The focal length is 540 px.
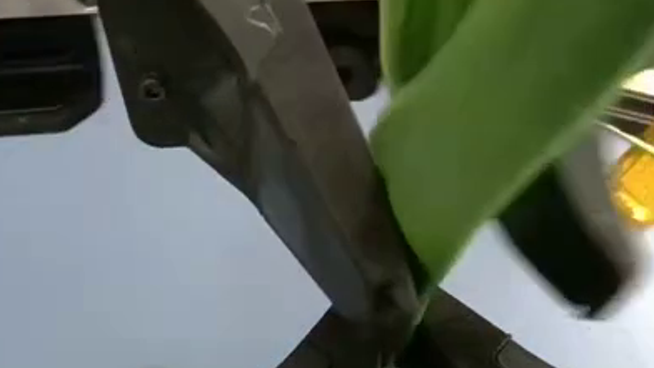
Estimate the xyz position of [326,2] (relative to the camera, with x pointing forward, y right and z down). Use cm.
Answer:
(12.2, 0.0, -4.0)

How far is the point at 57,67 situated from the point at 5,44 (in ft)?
0.04

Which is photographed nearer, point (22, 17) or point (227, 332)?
point (22, 17)

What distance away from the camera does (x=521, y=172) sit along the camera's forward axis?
0.07m

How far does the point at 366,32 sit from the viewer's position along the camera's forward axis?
0.429ft

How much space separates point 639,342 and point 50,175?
0.45m

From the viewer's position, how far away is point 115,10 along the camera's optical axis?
9.4 cm

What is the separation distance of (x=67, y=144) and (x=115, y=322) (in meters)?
0.17

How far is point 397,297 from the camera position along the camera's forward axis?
0.08m

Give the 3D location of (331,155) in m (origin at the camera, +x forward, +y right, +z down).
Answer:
(0.076, 0.001, -0.004)

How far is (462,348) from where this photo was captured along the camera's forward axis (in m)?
0.07

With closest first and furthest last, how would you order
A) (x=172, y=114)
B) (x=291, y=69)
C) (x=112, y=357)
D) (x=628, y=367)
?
(x=291, y=69)
(x=172, y=114)
(x=112, y=357)
(x=628, y=367)

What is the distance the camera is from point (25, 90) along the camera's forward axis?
0.12 metres

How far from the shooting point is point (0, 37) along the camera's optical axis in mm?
117

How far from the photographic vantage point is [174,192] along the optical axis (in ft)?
1.33

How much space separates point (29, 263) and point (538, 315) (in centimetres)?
34.7

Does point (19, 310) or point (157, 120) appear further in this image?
point (19, 310)

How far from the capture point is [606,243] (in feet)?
0.20

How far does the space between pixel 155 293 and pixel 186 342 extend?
0.04 meters

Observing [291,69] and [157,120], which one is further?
[157,120]

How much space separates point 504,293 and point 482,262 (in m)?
0.03

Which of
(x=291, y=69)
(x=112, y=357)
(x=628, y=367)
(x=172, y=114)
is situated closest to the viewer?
(x=291, y=69)

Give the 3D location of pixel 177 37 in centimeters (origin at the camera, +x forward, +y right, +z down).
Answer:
(9.6, -2.6, -2.6)
